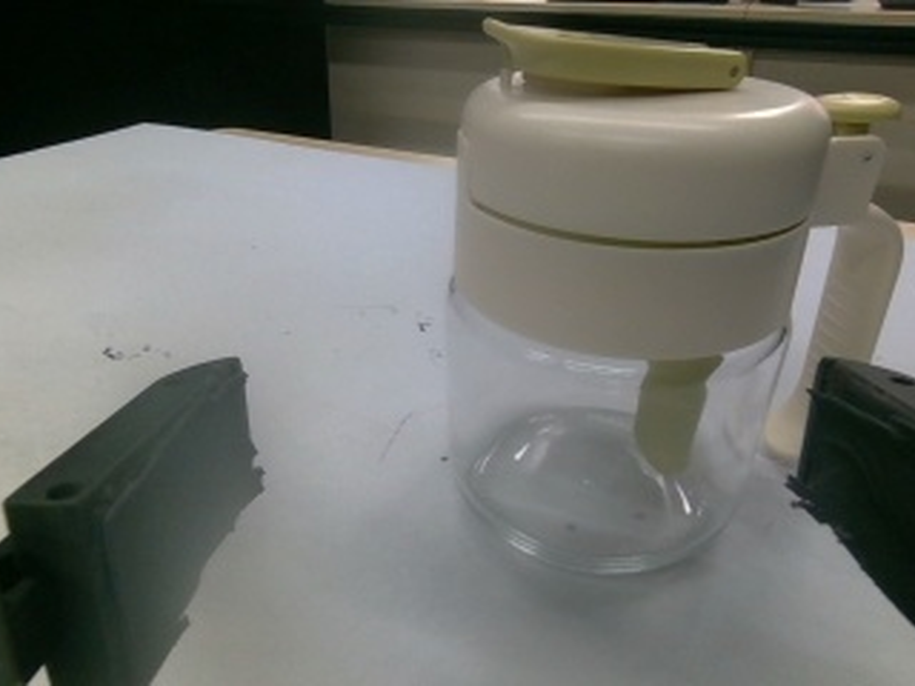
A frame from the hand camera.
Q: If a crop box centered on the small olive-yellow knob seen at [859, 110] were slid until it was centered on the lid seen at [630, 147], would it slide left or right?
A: left
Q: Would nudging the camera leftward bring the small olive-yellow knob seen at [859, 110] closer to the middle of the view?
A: no
